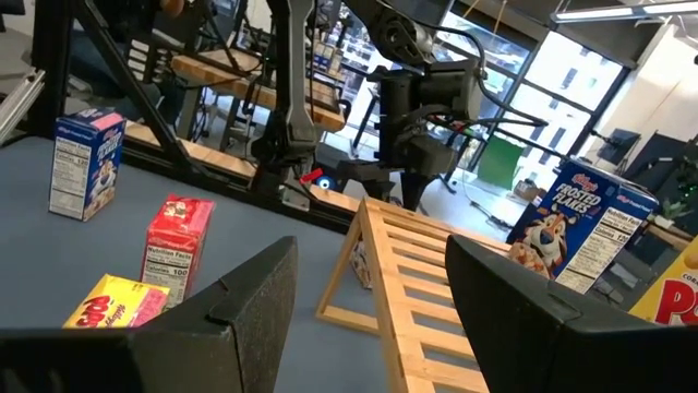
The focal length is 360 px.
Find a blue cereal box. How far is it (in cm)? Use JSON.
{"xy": [88, 130], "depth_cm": 38.9}
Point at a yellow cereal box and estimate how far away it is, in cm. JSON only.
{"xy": [124, 301], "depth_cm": 21.1}
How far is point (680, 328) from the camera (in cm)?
4.0
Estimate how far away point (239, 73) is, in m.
1.583
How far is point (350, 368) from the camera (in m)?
0.394
